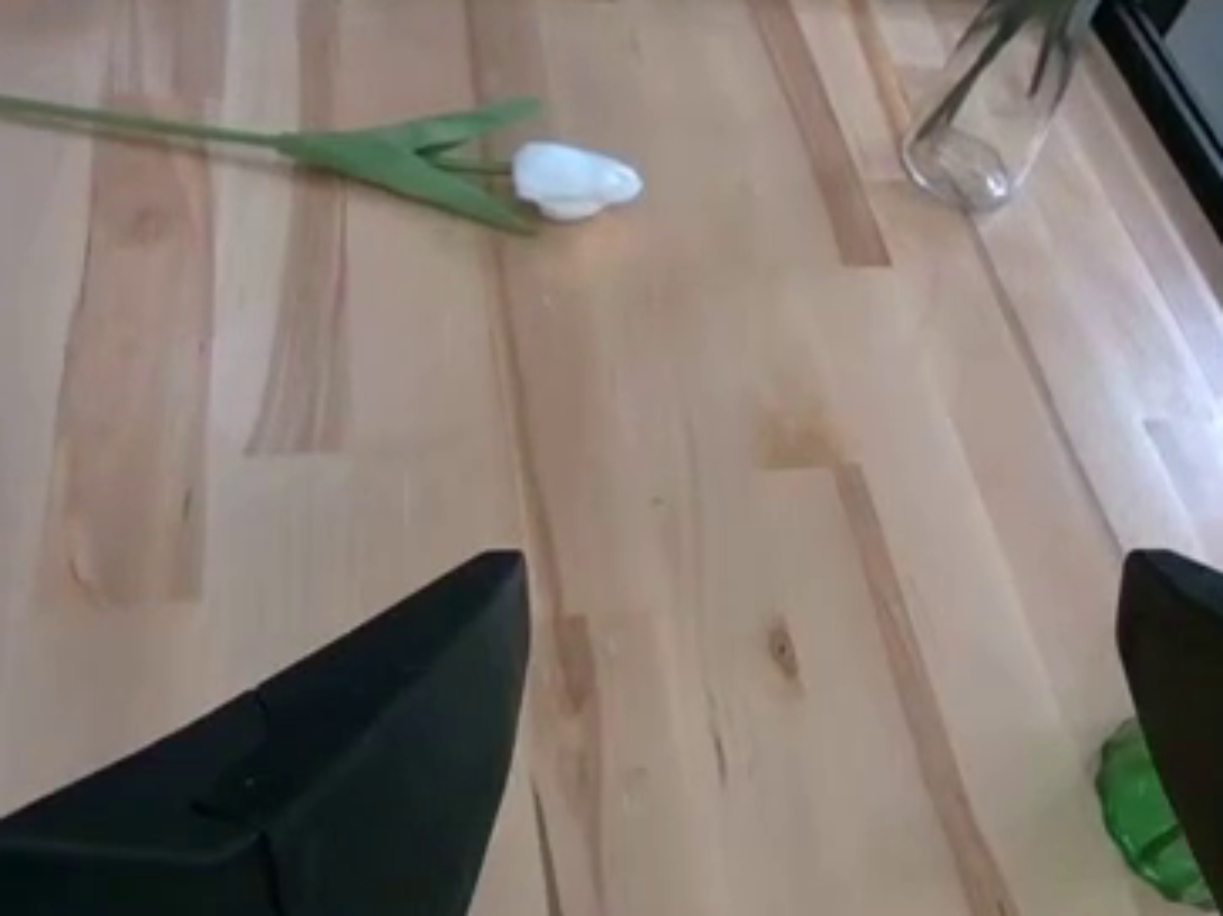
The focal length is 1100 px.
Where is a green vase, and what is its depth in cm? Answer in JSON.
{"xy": [1133, 799], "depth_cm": 34.1}
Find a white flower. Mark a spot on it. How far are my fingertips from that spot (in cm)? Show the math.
Where the fingertips would meet: at (853, 606), depth ≈ 10.9 cm
White flower: at (571, 180), depth ≈ 42.1 cm
Ahead = object depth - fingertip depth = 42.1 - 10.9 = 31.2 cm
Right of the fingertips ≈ -7.8 cm
Down from the fingertips ≈ -11.1 cm
Straight-line distance = √(ahead² + right² + down²) = √(31.2² + (-7.8)² + (-11.1)²) = 34.0 cm
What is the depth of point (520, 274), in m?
0.416
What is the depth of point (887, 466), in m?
0.407
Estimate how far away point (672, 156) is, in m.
0.474
